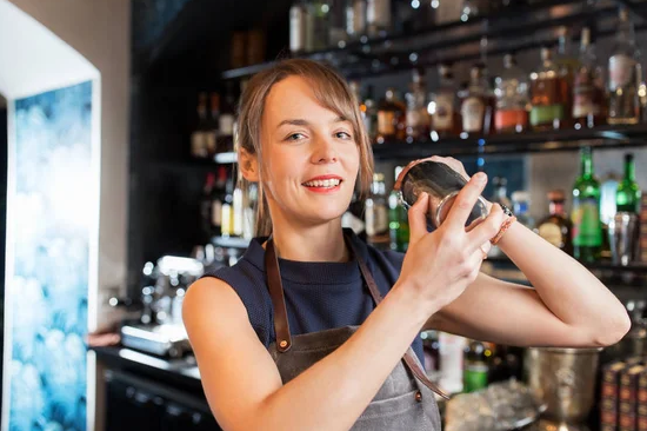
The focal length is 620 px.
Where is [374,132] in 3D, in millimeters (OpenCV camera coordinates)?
(205, -332, 2478)

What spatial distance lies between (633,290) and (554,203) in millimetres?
391

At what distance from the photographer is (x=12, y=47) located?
3083mm

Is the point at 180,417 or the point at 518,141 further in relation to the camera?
the point at 180,417

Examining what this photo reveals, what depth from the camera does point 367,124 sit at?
2502 millimetres

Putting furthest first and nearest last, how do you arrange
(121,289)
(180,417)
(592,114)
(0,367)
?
(0,367) → (121,289) → (180,417) → (592,114)

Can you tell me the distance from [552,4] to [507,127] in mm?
400

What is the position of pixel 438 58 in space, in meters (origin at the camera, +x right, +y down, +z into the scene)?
(0.48, -0.65, 2.57)

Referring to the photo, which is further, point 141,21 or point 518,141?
point 141,21

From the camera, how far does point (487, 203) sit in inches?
32.3

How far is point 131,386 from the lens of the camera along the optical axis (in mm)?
2736

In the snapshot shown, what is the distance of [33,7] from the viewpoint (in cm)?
280

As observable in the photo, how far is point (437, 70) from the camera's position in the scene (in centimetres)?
262

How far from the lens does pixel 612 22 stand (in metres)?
2.05

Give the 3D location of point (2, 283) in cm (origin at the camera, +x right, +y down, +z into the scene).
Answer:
(-213, 45, 415)

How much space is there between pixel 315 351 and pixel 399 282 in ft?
0.81

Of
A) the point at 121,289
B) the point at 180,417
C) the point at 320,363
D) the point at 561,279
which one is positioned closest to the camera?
the point at 320,363

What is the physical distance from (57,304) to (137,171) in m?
0.88

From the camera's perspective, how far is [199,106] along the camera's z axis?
10.8 ft

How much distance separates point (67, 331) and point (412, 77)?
2.19m

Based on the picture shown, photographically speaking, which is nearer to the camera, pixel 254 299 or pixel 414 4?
pixel 254 299

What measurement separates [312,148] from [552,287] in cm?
42

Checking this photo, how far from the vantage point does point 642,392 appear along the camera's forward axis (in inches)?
67.6
